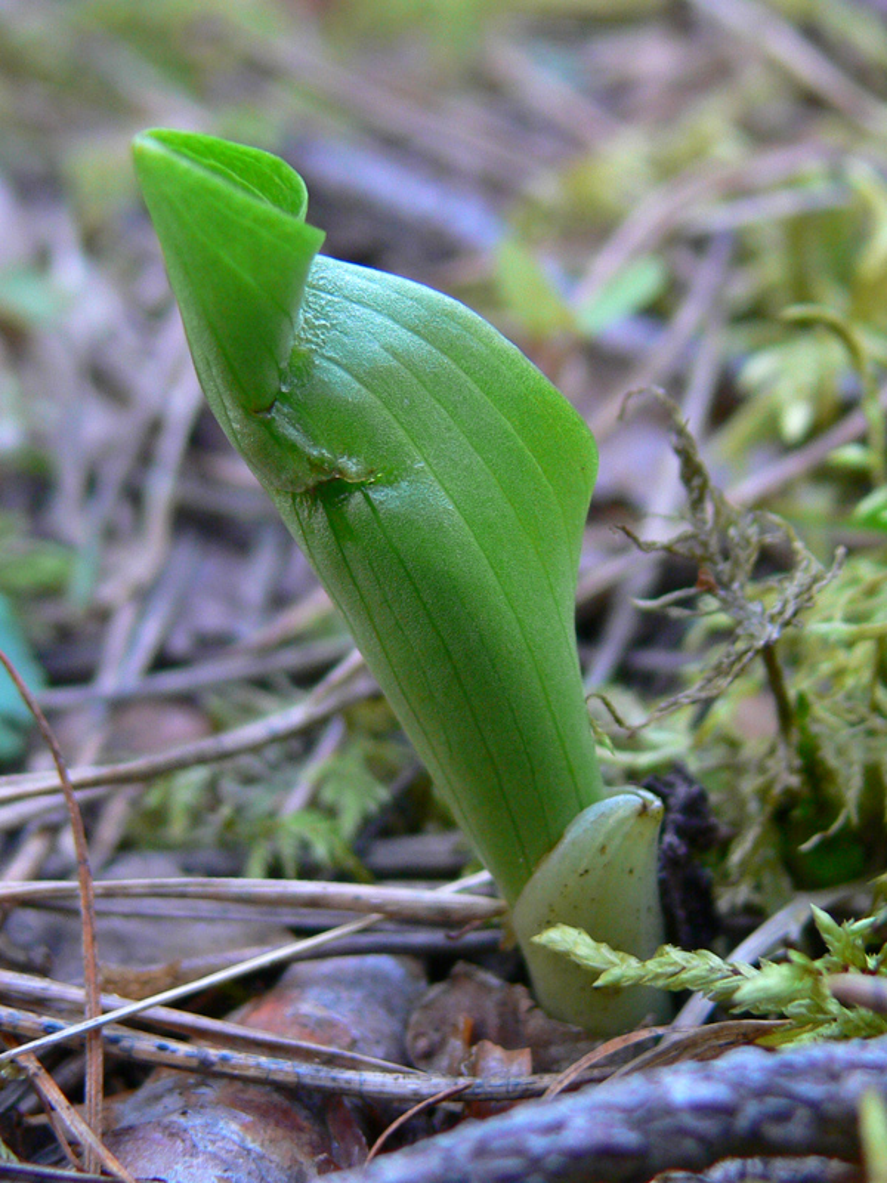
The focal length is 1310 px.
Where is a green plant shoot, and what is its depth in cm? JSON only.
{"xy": [423, 530], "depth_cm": 6.5}
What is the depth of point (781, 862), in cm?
8.5
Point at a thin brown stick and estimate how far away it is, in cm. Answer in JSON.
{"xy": [414, 1114], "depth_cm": 7.2}
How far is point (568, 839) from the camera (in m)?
0.072
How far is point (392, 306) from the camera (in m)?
0.063
